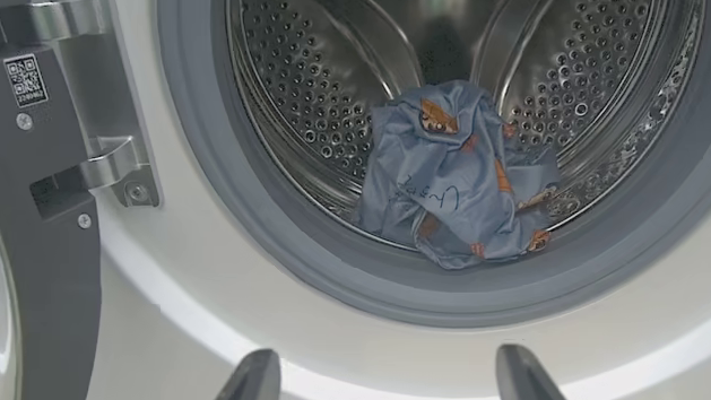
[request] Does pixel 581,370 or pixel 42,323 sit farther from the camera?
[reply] Pixel 581,370
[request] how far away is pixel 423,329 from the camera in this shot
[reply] 371 millimetres
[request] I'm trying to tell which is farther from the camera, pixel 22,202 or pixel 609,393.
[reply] Pixel 609,393
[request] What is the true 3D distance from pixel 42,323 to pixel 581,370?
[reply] 335 millimetres
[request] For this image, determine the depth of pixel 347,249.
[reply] 366 millimetres
